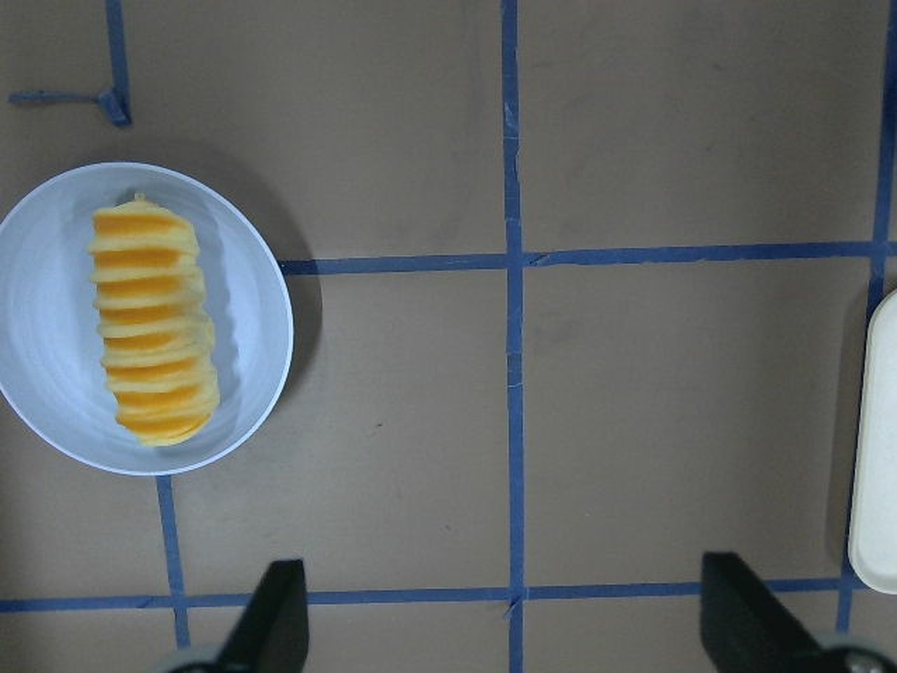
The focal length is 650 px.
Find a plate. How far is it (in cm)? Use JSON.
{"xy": [51, 344], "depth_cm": 43.3}
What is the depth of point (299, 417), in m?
0.449
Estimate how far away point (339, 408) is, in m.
0.447
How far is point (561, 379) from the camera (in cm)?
44.2
